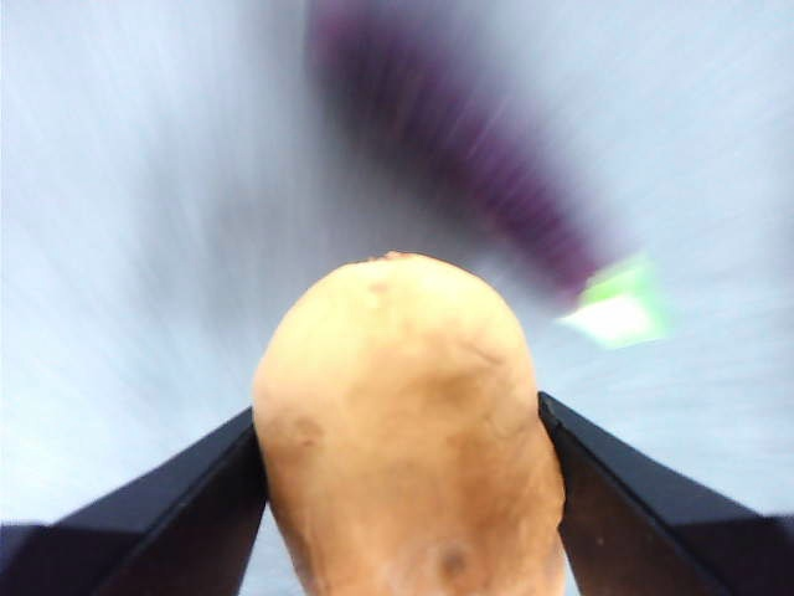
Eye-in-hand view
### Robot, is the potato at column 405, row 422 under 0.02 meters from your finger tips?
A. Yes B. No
B

